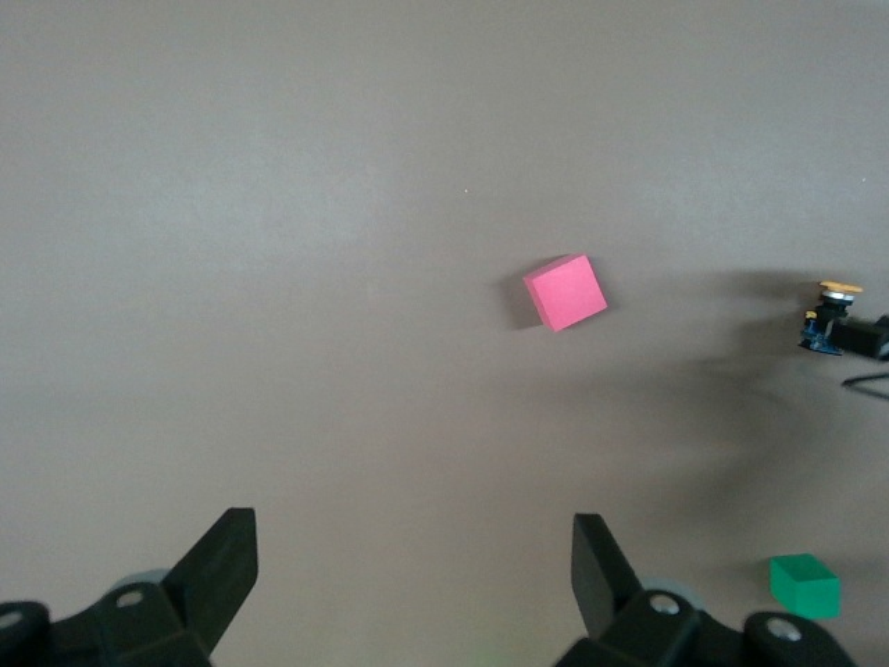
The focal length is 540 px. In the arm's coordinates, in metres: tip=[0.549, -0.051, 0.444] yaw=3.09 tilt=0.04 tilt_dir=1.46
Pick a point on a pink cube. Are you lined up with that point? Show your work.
Pink cube: at (566, 292)
Going straight down, the gripper lands at: (440, 345)
Gap right in the image ~ 0.127 m
Gap up in the image ~ 0.060 m
Image right, in the arm's axes = (cos(yaw), sin(yaw)) = (cos(3.09), sin(3.09)) = (-0.999, 0.052)
Image up, in the arm's axes = (-sin(yaw), cos(yaw)) = (-0.052, -0.999)
Move = gap right * image right + gap up * image up = 0.127 * (-0.999, 0.052) + 0.060 * (-0.052, -0.999) = (-0.130, -0.053) m
Target = tip + move = (0.549, -0.051) + (-0.130, -0.053) = (0.419, -0.104) m
Length of the move = sqrt((-0.130)**2 + (-0.053)**2) = 0.140 m
Lined up (within 0.02 m)? 0.140 >= 0.02, so no
